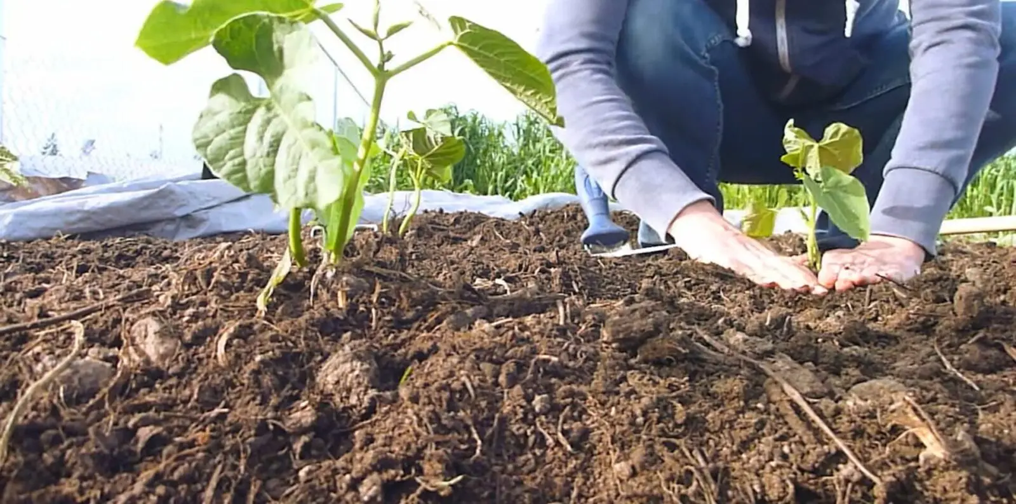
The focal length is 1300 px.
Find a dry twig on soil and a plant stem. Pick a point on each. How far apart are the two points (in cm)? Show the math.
Dry twig on soil: at (797, 401), depth ≈ 51.4 cm
Plant stem: at (360, 163), depth ≈ 55.5 cm
Gap across the image ≈ 20.3 cm
Depth gap = 55.5 - 51.4 = 4.1 cm
Distance = √(gap across the image² + depth gap²) = √(20.3² + 4.1²) = 20.7 cm
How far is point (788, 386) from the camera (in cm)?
52.3
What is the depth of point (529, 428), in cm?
49.7
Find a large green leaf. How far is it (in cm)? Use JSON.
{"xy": [270, 121], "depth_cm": 50.2}
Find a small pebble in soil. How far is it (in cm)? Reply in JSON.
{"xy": [350, 377], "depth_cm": 50.7}
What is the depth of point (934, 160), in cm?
78.5
